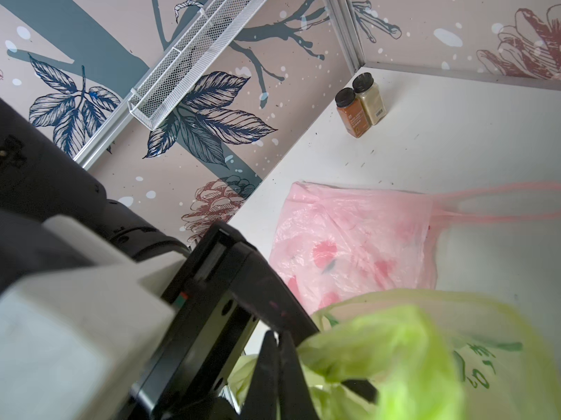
How much farther than the point at column 393, row 277 is the point at column 173, row 77 from the camera? Use centimetres. Answer in JSON.
Answer:
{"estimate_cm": 8.8}
How much distance separates the camera from the point at column 238, row 201? Use centimetres. Answer in JSON.
Answer:
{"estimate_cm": 79.2}
I want to know how far the point at column 339, row 86 is from the camera. Use centimetres. Answer in JSON.
Answer:
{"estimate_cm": 77.7}
Roughly how much farther back than the point at column 462, row 264 is the point at column 216, row 90? Use centimetres. Answer in JSON.
Answer:
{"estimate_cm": 23.8}
Now find how far the point at column 393, row 277 is from the point at column 239, row 144. Use centimetres. Answer in JSON.
Answer:
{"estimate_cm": 52.0}
Please verify whether the lens is less than 52 cm from the point at column 239, row 144. Answer in JSON.
Answer:
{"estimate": false}
